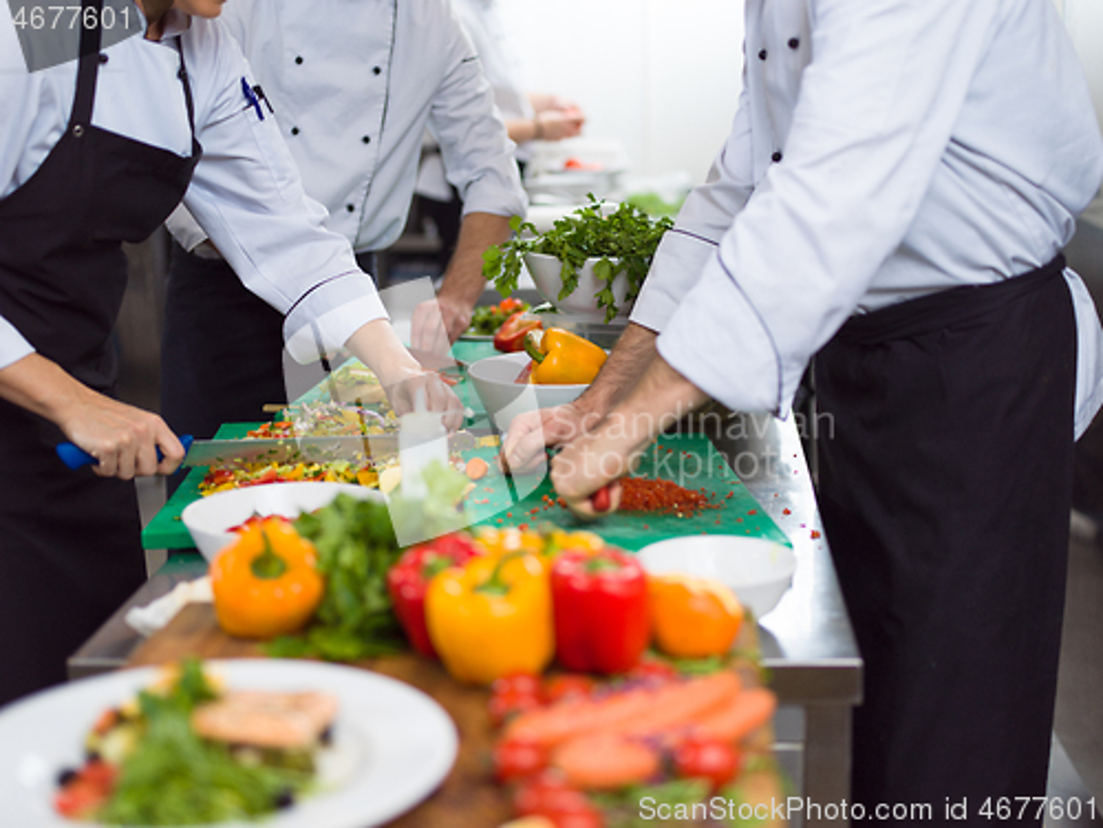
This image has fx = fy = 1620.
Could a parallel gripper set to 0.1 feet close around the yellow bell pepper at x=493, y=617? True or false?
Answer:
False
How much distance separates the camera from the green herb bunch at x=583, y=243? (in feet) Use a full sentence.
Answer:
The camera's distance to the green herb bunch at x=583, y=243 comes out to 5.9 feet.
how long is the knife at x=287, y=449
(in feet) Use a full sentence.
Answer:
In real life, the knife at x=287, y=449 is about 1.3 feet long.
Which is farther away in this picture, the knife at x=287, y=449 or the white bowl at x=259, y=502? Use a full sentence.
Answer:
Comparing how far the knife at x=287, y=449 and the white bowl at x=259, y=502 are from the camera, the farther is the knife.
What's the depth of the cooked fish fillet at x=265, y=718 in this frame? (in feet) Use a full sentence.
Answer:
From where the picture was taken, the cooked fish fillet at x=265, y=718 is about 3.1 feet away.
